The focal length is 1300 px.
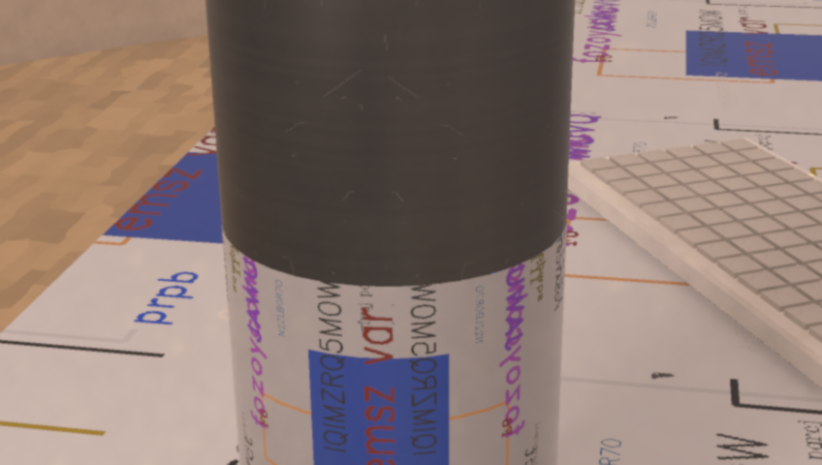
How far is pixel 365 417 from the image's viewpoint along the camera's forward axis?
30.8 centimetres

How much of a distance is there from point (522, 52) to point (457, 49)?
0.02 m

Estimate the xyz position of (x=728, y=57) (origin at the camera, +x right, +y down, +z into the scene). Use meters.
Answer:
(0.252, -0.139, 1.031)

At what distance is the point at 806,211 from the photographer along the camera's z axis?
0.69 metres

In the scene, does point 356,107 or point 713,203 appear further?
point 713,203

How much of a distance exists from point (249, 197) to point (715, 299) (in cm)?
37.4

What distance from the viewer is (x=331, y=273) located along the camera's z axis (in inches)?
11.61

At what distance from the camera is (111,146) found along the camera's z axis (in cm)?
279.3

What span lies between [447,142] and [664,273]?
40.1 cm

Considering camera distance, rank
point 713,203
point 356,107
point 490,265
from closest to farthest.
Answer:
1. point 356,107
2. point 490,265
3. point 713,203

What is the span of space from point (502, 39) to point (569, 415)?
287 millimetres

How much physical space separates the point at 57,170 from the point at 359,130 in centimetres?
249.1

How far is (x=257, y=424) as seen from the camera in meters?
0.33

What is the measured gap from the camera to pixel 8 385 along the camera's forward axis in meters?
0.56

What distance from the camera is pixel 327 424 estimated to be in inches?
12.26

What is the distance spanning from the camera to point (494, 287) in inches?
11.86

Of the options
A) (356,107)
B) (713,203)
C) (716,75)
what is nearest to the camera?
(356,107)

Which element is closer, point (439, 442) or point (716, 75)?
point (439, 442)

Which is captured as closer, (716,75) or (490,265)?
(490,265)

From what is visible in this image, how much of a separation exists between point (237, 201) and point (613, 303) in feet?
1.17

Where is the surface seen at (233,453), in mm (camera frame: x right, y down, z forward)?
(-70, 87, 513)

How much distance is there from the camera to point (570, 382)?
1.845ft

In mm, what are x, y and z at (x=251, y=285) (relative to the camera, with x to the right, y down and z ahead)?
(-38, 13, 311)
